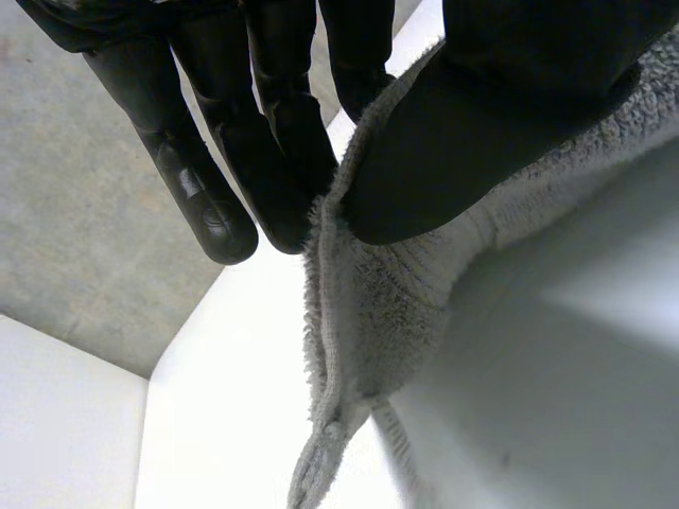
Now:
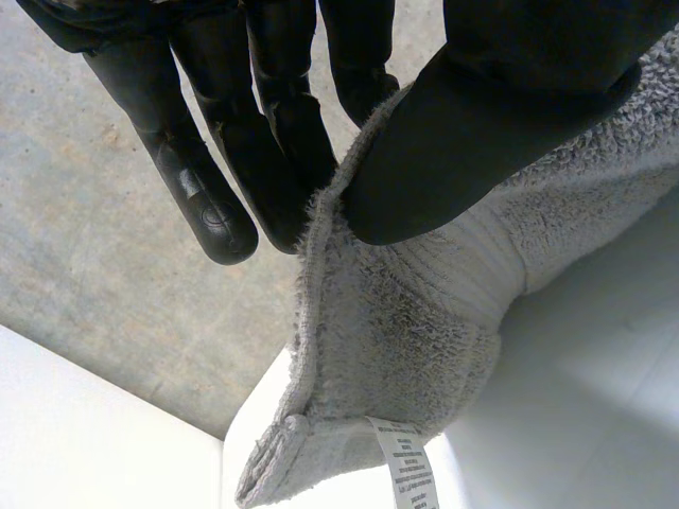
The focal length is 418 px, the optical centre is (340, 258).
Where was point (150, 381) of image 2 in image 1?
[65, 320]
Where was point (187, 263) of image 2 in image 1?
[101, 194]
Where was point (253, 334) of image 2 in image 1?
[178, 271]
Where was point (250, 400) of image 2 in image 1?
[177, 338]
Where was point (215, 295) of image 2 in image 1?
[135, 229]
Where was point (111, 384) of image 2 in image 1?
[20, 323]
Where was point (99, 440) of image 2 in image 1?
[1, 378]
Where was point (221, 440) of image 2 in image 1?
[146, 379]
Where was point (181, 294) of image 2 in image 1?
[96, 228]
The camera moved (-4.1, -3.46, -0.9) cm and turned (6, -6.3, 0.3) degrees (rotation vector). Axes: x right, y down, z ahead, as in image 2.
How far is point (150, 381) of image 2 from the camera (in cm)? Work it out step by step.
In image 1: (65, 320)
Lens distortion: small
Without the rotation = (65, 320) rotated by (-6, 6.3, -0.3) degrees = (122, 362)
Shift in x = 122 − 150 = -28 px
Pixels from centre = 122 − 340 = -218 px
Depth = (focal length × move right − pixels from centre × move ahead) ÷ shift = (418 × (-4.1) − (-218) × (-0.9)) ÷ (-28) = (-1713.8 − 196.2) ÷ (-28) = -1910 ÷ (-28) = 68.2 cm
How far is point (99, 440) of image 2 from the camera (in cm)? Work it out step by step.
In image 1: (1, 378)
Lens distortion: small
Without the rotation = (1, 378) rotated by (-6, 6.3, -0.3) degrees = (62, 417)
Shift in x = 62 − 99 = -37 px
Pixels from centre = 62 − 340 = -278 px
Depth = (focal length × move right − pixels from centre × move ahead) ÷ shift = (418 × (-4.1) − (-278) × (-0.9)) ÷ (-37) = (-1713.8 − 250.2) ÷ (-37) = -1964 ÷ (-37) = 53.1 cm
